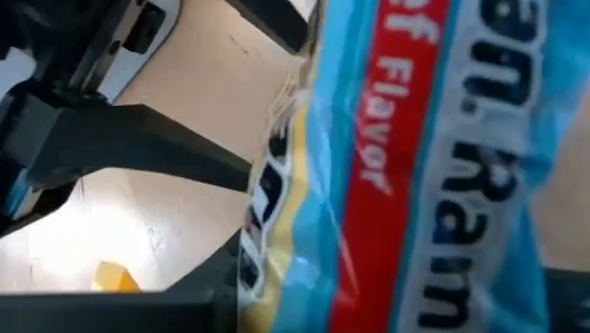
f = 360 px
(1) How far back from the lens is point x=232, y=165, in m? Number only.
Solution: 0.128
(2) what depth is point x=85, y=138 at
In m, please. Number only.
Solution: 0.111
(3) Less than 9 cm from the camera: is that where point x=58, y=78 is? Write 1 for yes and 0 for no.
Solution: 0
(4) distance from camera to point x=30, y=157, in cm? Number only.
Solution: 10.7
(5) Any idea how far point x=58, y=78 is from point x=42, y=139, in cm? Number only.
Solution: 1.9
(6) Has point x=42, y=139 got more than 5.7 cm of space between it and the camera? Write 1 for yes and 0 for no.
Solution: 1
